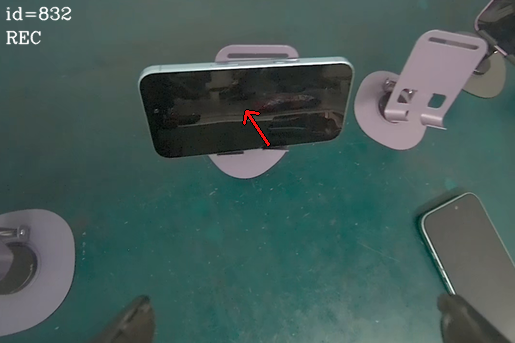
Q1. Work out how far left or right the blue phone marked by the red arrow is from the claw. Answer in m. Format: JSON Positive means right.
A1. {"right_m": -0.033}

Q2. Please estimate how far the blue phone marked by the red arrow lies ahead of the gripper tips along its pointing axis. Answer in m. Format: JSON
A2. {"estimate_m": 0.156}

